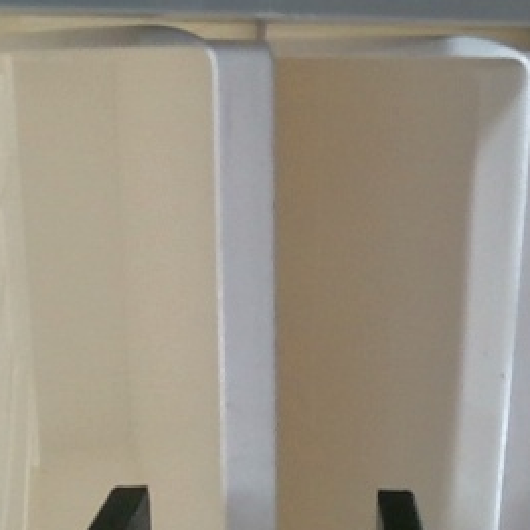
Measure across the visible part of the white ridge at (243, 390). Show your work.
True size ≈ 1.2 cm
Endpoints: (219, 391), (276, 389)
Apparent size = √((276 − 219)² + (391 − 389)²) = 57 px
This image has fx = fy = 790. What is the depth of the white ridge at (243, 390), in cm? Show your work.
Depth = focal length × true size ÷ apparent size = 790 × 1.2 ÷ 57 = 16.6 cm
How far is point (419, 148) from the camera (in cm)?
19.5
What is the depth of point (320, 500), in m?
0.22
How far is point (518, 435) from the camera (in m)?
0.18
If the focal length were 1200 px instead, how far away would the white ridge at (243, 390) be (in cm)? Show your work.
Depth = focal length × true size ÷ apparent size = 1200 × 1.2 ÷ 57 = 25.3 cm
